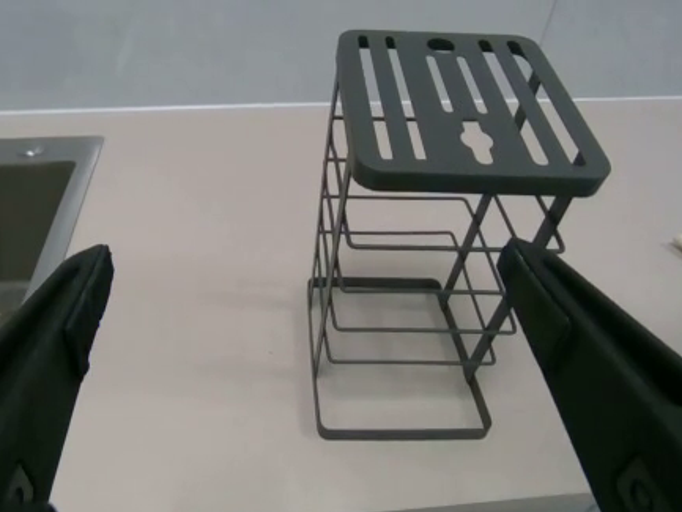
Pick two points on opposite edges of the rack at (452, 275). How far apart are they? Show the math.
Real span ≈ 24.9 cm
Endpoints: (433, 438), (481, 35)
Span in the image = √((481 − 433)² + (438 − 35)²) = 406 px
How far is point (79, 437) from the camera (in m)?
0.341
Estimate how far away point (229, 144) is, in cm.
62.8
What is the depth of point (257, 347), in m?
0.398
